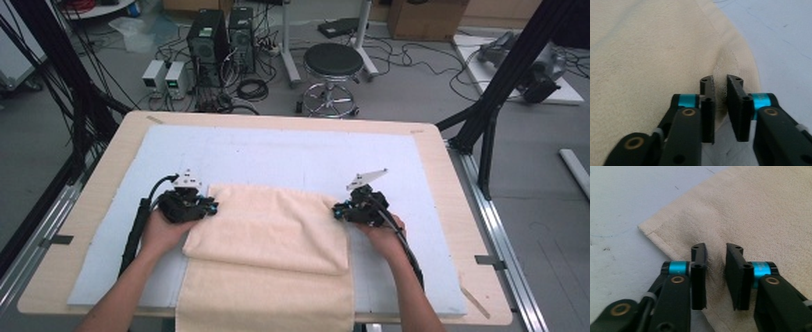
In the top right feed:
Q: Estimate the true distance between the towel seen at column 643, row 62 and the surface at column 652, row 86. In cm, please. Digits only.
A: 2.5
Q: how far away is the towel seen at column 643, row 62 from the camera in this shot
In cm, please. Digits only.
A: 12.1
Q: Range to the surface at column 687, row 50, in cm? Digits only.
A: 12.1
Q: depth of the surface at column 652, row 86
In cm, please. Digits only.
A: 10.9
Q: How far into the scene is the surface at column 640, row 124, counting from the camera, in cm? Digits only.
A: 9.7
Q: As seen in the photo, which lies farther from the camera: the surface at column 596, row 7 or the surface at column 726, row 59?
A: surface at column 596, row 7
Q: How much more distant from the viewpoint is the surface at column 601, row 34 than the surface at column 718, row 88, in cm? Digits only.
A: 4.7
